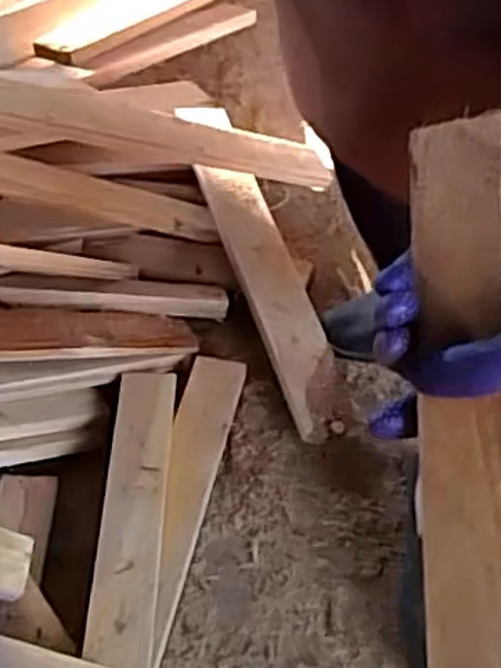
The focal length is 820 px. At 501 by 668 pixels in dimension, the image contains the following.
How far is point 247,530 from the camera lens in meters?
0.78

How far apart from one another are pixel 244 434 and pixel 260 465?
0.04 m

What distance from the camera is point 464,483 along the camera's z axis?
1.407 feet

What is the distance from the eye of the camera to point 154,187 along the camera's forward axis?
3.426 feet

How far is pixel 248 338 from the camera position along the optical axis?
0.94 metres

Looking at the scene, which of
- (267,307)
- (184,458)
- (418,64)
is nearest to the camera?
(418,64)

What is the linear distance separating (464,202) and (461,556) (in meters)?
0.19

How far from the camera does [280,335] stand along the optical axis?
0.89m

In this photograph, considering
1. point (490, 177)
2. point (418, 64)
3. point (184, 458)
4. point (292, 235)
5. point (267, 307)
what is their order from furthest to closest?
1. point (292, 235)
2. point (267, 307)
3. point (184, 458)
4. point (418, 64)
5. point (490, 177)

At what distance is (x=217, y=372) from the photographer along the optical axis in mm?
880

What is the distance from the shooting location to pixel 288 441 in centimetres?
85.2

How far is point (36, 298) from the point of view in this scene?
0.90 metres

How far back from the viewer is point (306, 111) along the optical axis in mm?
573

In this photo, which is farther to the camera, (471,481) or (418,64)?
(418,64)

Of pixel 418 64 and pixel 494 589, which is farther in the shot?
pixel 418 64

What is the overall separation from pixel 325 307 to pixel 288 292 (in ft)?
0.19

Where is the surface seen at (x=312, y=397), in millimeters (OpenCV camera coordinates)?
(64, 66, 840)

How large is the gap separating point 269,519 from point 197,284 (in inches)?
12.21

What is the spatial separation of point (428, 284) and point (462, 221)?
0.119ft

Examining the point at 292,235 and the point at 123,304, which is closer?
the point at 123,304

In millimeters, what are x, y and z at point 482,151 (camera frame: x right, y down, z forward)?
(114, -89, 405)

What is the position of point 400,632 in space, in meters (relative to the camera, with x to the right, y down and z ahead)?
(0.134, 0.267, 0.705)

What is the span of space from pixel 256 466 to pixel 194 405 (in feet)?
0.29
